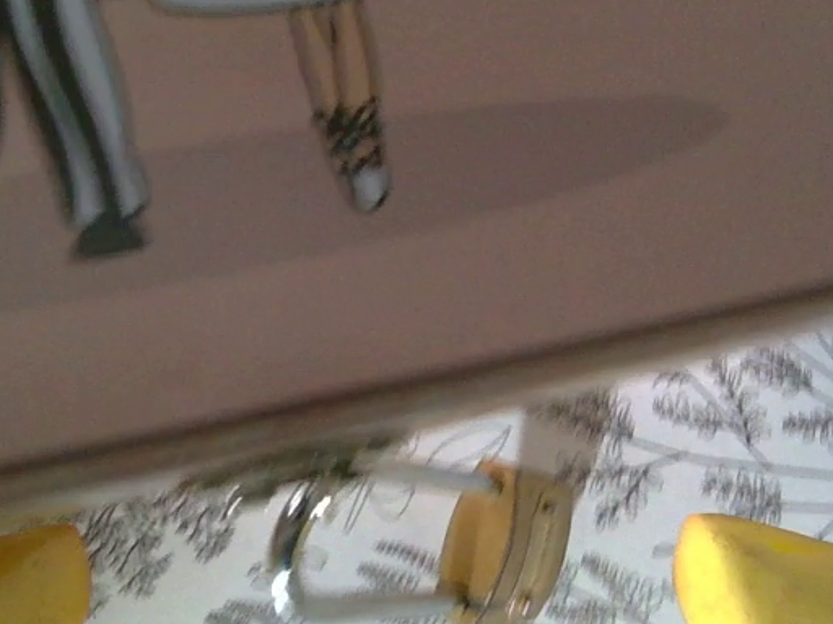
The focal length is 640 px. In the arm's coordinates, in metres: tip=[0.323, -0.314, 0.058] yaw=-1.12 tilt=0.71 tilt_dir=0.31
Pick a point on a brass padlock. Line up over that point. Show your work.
Brass padlock: pixel (506, 548)
Going straight down, the gripper lands at: (356, 531)
Error right in the image: about 0.026 m
Error up in the image: about -0.002 m
Image right, in the arm's axes = (cos(yaw), sin(yaw)) = (cos(-1.12), sin(-1.12)) = (0.436, -0.900)
Image up, in the arm's axes = (-sin(yaw), cos(yaw)) = (0.900, 0.436)
Move = error right * image right + error up * image up = 0.026 * (0.436, -0.900) + (-0.002) * (0.900, 0.436) = (0.010, -0.024) m
New position = tip + move = (0.323, -0.314) + (0.010, -0.024) = (0.333, -0.338) m
Distance to move = sqrt(0.010^2 + (-0.024)^2) = 0.026 m
Already lined up (within 0.02 m)? 0.026 >= 0.02, so no
